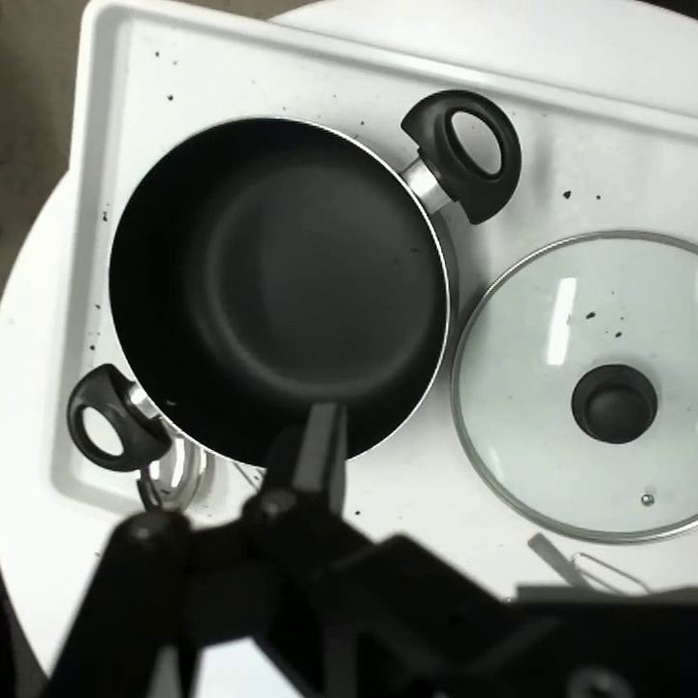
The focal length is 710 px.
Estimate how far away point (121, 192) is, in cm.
59.1
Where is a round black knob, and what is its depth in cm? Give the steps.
Location: (616, 394)
Opposite edges: (571, 404), (656, 404)
Size in pixels = 656 - 571 = 85 px
Real size ≈ 6.0 cm
Distance from the camera = focal length * real size / size in pixels = 710 * 6.0 / 85 = 50.1 cm
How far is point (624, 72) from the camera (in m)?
0.50
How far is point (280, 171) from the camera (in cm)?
54.5
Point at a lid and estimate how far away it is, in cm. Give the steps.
Location: (623, 345)
Opposite edges: (539, 523), (693, 247)
Size in pixels = sqrt((693 - 539)^2 + (523 - 247)^2) = 316 px
Real size ≈ 25.2 cm
Distance from the camera = focal length * real size / size in pixels = 710 * 25.2 / 316 = 56.6 cm
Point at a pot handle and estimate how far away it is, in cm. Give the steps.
Location: (482, 190)
Opposite edges: (432, 94), (508, 200)
Size in pixels = sqrt((508 - 432)^2 + (200 - 94)^2) = 130 px
Real size ≈ 7.7 cm
Distance from the camera = focal length * real size / size in pixels = 710 * 7.7 / 130 = 42.1 cm
